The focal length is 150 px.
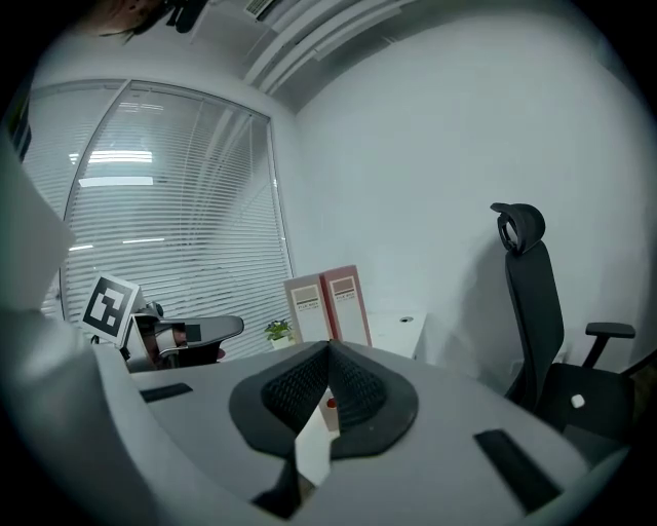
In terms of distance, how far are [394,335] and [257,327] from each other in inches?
25.15

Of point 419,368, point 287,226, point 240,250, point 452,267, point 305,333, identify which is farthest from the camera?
point 287,226

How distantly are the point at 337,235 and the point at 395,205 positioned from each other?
0.414 m

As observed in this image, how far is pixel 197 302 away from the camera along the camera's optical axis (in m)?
0.518

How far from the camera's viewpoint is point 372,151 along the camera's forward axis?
80.4 centimetres

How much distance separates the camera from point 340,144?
93.1cm

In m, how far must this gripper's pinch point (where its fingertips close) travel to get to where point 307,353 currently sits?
0.027

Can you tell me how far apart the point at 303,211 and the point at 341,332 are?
967 mm

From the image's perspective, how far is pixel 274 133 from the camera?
3.159ft

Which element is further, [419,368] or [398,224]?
[398,224]

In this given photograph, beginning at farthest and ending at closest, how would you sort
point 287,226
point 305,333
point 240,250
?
1. point 287,226
2. point 240,250
3. point 305,333

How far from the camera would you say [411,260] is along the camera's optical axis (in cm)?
74.9

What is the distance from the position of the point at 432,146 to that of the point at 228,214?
1.105 metres

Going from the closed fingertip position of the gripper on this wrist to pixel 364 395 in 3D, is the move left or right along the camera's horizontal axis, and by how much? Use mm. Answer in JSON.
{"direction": "right", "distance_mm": 23}

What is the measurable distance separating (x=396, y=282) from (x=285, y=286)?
0.721 meters

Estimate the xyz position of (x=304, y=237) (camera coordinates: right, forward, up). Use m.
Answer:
(-0.172, 1.014, 0.175)

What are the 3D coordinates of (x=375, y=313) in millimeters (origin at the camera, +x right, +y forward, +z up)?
(273, 902, -302)

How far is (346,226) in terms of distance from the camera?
38.20 inches

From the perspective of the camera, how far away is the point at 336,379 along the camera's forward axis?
0.274 ft

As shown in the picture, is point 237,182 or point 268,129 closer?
point 237,182

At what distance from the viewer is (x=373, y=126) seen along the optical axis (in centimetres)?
77.0

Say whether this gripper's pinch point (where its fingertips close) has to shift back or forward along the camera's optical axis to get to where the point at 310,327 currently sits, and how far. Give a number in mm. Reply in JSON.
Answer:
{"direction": "forward", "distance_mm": 128}

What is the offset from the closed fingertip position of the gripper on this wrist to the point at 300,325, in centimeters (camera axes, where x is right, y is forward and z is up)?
(-4.0, 12.4, -4.2)

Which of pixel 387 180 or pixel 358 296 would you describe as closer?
pixel 358 296

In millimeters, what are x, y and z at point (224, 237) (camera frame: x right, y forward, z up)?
(-511, 660, 127)

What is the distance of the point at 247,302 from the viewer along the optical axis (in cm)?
69.3

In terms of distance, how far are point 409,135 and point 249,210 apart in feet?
3.235
